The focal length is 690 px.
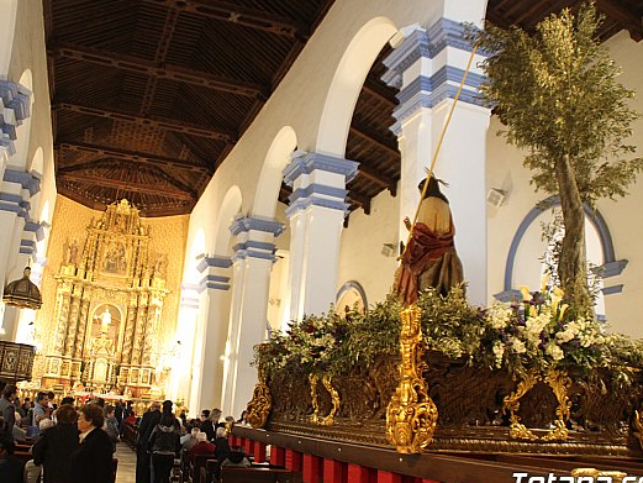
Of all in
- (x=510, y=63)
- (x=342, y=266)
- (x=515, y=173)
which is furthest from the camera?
(x=342, y=266)

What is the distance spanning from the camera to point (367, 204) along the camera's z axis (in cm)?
1856

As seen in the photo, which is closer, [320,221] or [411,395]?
[411,395]

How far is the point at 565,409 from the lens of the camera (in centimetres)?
391

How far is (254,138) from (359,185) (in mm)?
3934

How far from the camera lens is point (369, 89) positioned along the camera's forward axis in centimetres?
1276

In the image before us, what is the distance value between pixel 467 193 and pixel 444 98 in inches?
38.6

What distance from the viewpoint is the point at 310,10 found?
39.0 feet

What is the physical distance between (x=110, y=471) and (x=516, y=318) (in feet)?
9.40

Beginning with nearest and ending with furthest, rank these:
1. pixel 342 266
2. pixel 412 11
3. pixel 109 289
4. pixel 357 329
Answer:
1. pixel 357 329
2. pixel 412 11
3. pixel 342 266
4. pixel 109 289

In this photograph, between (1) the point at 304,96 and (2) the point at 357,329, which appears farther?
(1) the point at 304,96

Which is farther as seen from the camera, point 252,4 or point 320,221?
point 252,4

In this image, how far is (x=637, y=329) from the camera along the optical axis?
929 cm

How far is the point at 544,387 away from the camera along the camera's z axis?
397cm

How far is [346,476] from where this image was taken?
177 inches

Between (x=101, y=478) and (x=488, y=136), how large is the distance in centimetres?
1009

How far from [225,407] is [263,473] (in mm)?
6922

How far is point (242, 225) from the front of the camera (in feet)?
45.7

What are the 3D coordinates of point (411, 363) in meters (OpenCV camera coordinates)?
(0.47, 0.64, 3.62)

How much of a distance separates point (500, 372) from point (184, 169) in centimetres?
1820

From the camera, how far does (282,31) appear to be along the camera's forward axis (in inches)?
484

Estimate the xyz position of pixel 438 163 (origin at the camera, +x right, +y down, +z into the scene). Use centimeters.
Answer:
(114, -75, 673)

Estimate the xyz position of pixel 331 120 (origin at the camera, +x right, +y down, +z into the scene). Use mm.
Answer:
(150, -1858, 10621)
